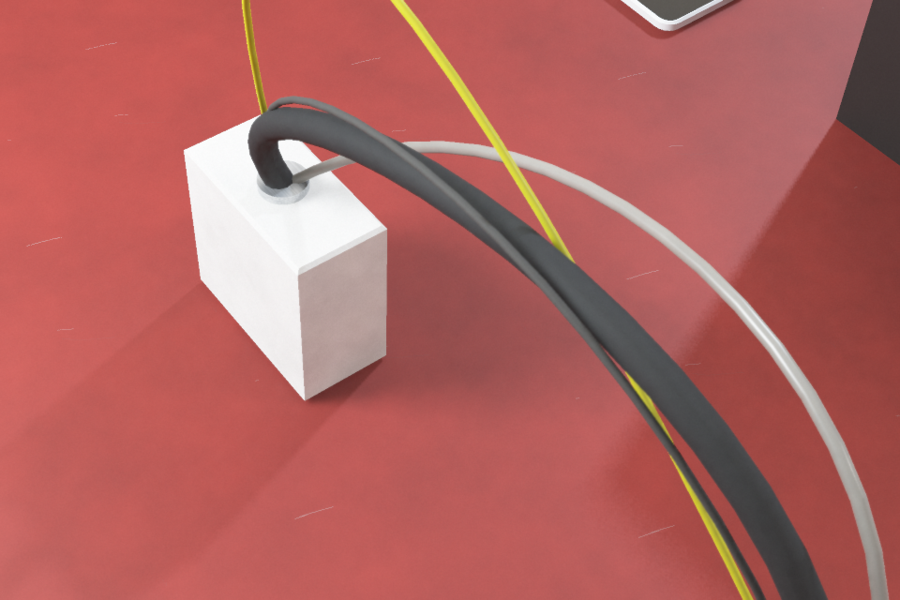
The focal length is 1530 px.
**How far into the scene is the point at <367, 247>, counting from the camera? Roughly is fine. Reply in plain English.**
Roughly 72 centimetres from the viewpoint.

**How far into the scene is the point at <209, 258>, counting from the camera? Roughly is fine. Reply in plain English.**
Roughly 79 centimetres from the viewpoint.

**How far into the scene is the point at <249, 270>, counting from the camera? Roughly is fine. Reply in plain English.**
Roughly 75 centimetres from the viewpoint.

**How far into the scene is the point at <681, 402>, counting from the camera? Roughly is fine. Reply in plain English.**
Roughly 47 centimetres from the viewpoint.

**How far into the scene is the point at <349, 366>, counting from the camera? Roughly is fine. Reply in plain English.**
Roughly 78 centimetres from the viewpoint.

